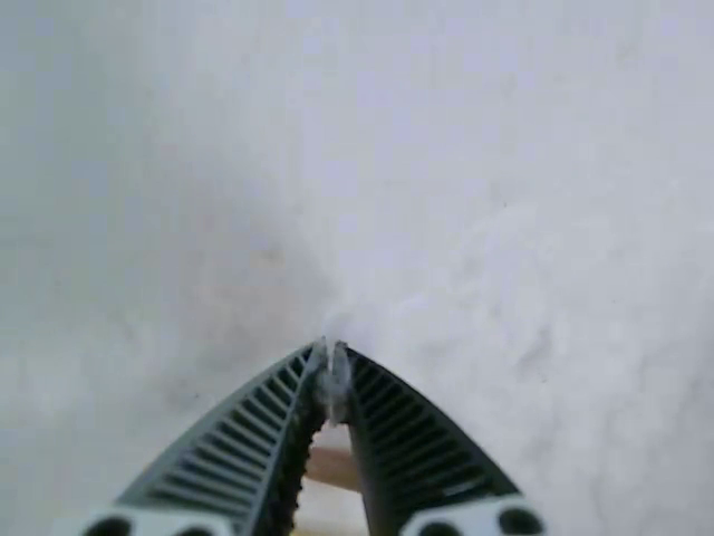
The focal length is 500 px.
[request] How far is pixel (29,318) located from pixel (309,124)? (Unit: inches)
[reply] 3.6 in
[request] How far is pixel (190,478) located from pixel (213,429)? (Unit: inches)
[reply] 0.4 in
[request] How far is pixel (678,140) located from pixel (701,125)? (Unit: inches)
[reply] 0.3 in
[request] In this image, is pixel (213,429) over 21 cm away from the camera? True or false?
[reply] False
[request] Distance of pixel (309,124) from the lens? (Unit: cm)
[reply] 13.8 cm
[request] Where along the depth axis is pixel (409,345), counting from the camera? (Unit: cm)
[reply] 14.2 cm
